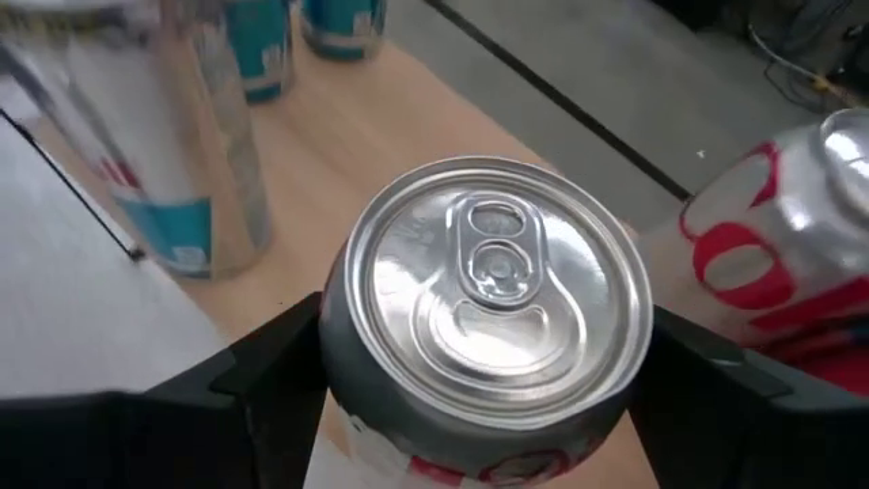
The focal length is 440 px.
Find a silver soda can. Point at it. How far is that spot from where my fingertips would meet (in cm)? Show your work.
Where the fingertips would meet: at (476, 320), depth ≈ 10.9 cm
Silver soda can: at (755, 258), depth ≈ 14.4 cm
Ahead = object depth - fingertip depth = 14.4 - 10.9 = 3.5 cm
Right of the fingertips ≈ 9.6 cm
Down from the fingertips ≈ -1.4 cm
Total distance = √(ahead² + right² + down²) = √(3.5² + 9.6² + (-1.4)²) = 10.3 cm
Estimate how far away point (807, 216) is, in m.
0.13
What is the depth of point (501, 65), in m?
1.82
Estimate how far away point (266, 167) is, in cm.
23.2
